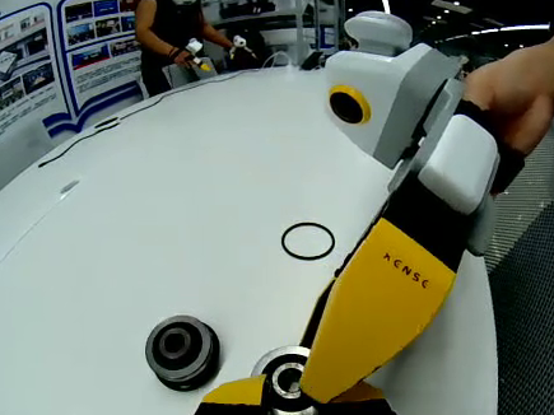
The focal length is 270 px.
Question: Could you tell me how far apart the spot at (291, 191) and the gripped wheel located at (289, 382) really are (mm)? Reply in plain English.
Answer: Straight-line distance, the spot at (291, 191) to the gripped wheel located at (289, 382): 203mm.

Question: In three-dimensional space, how far apart are the spot at (350, 138) and the spot at (60, 210) (mm)? Reply in plain English.
Answer: The direct distance between the spot at (350, 138) and the spot at (60, 210) works out to 418mm.

Question: What's the distance from my viewpoint to the gripped wheel located at (289, 382) (mm)? Reply in plain English.
Answer: Relative to the camera, the gripped wheel located at (289, 382) sits at a depth of 113mm.

Question: How far is the spot at (217, 210) located from the spot at (177, 248) (mm)? Reply in plain English.
Answer: The 3D distance between the spot at (217, 210) and the spot at (177, 248) comes to 60mm.

Question: Can you tell how far the spot at (217, 337) is from the camera (mm)? Reply in plain English.
Answer: The distance between the lens and the spot at (217, 337) is 144mm.

